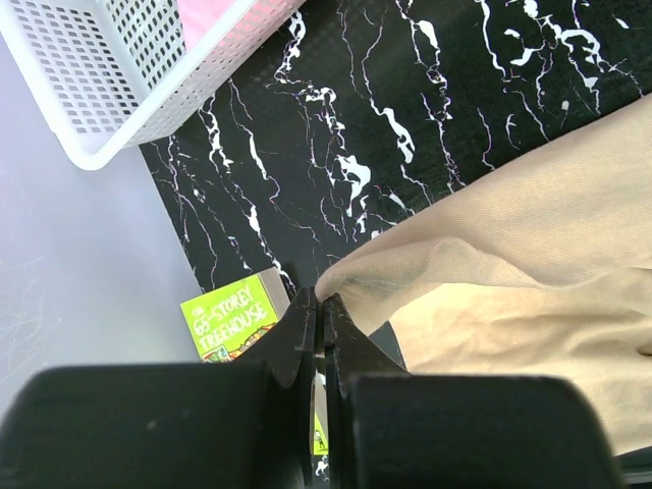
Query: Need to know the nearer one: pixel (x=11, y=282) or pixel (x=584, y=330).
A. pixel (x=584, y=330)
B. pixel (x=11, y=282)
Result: A
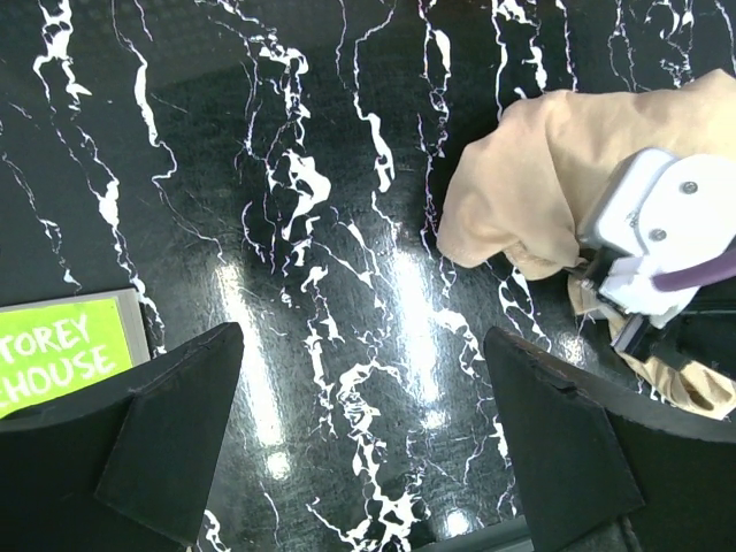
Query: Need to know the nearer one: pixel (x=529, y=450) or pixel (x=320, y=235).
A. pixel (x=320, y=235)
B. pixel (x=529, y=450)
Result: B
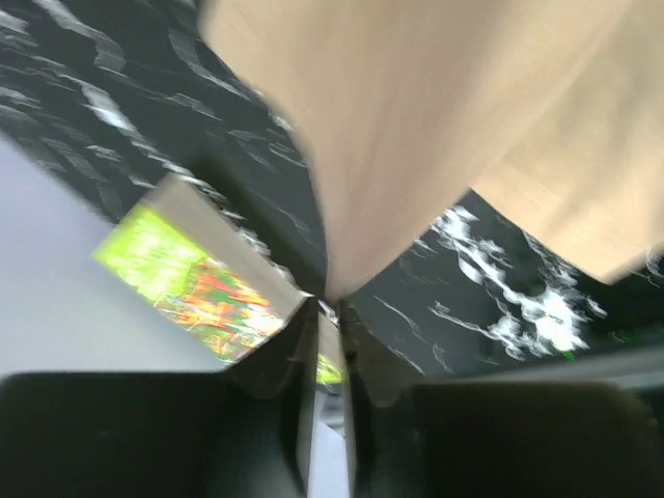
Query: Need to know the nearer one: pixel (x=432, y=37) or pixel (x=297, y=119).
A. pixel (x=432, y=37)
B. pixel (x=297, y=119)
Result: A
